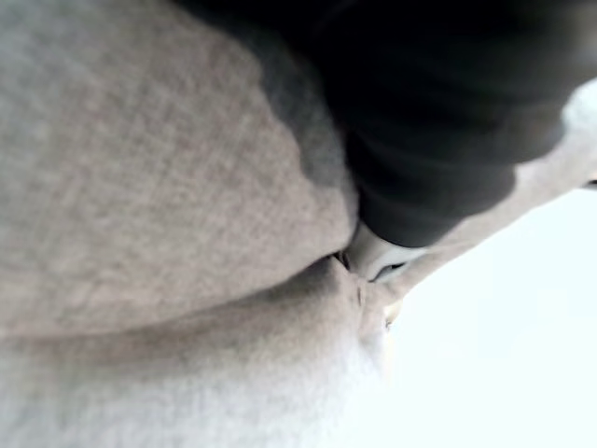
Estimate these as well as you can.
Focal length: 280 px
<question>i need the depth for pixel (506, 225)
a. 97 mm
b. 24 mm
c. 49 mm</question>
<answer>a</answer>
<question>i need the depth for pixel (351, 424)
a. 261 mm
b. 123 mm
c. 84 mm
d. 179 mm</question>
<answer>c</answer>
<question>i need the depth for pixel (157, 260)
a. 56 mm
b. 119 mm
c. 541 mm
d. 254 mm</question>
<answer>a</answer>
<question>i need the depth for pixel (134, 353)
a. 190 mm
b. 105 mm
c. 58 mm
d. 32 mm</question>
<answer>c</answer>
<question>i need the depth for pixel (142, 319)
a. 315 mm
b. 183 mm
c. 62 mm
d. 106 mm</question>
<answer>c</answer>
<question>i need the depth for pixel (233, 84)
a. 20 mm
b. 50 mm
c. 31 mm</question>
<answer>b</answer>
